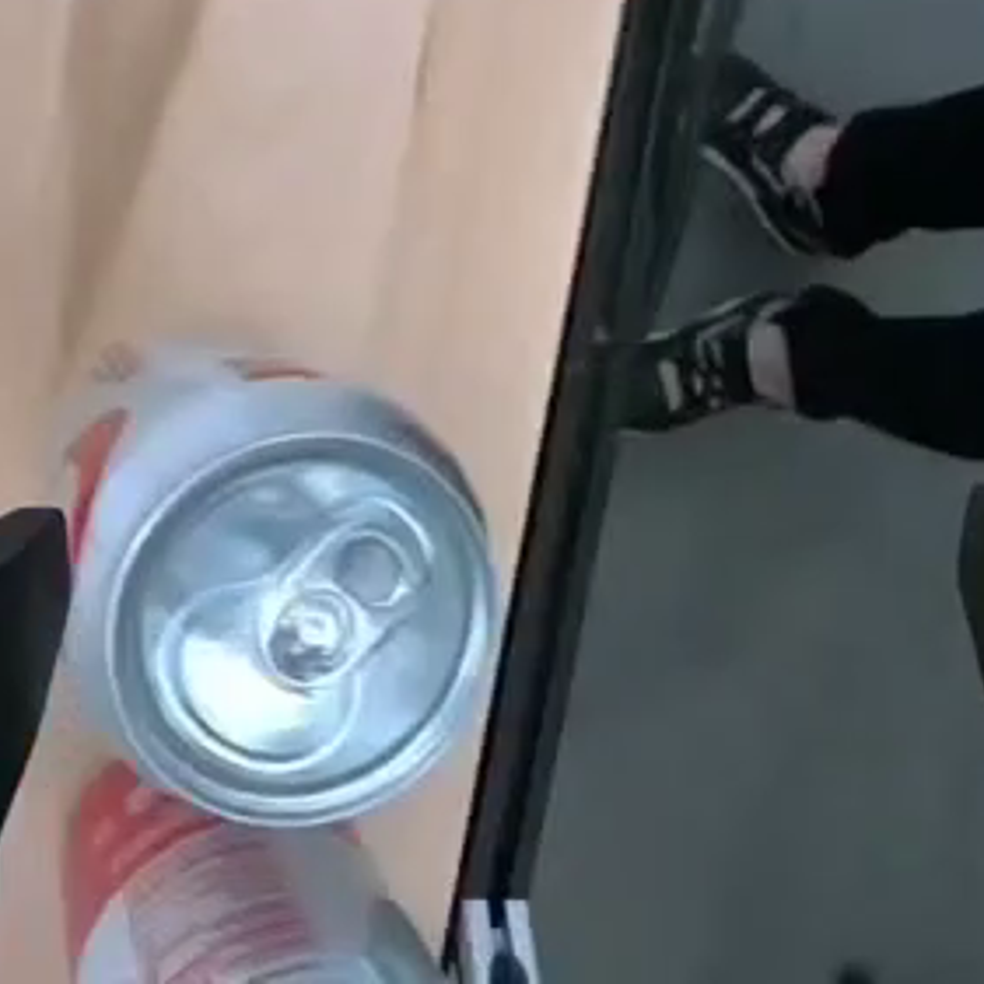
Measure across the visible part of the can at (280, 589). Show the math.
Physical size ≈ 6.6 cm
Opposite edges: (280, 362), (280, 824)
Size in the image = 824 - 362 = 462 px
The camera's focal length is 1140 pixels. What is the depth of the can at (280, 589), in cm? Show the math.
Distance = focal length × physical size / size in the image = 1140 × 6.6 / 462 = 16.3 cm
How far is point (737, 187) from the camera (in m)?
1.273
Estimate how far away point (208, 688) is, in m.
0.155
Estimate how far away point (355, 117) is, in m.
0.278
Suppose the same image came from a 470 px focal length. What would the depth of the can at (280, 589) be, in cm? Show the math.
Distance = focal length × physical size / size in the image = 470 × 6.6 / 462 = 6.7 cm
